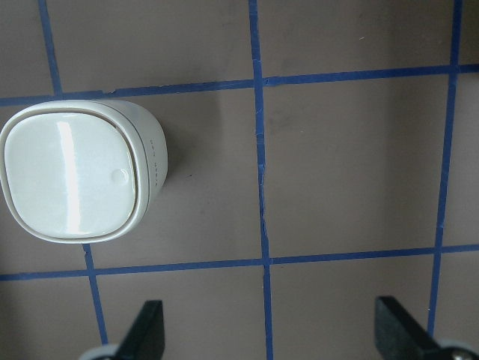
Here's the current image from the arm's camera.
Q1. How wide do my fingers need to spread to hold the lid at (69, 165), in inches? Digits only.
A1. 4

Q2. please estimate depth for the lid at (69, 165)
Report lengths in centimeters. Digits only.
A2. 30

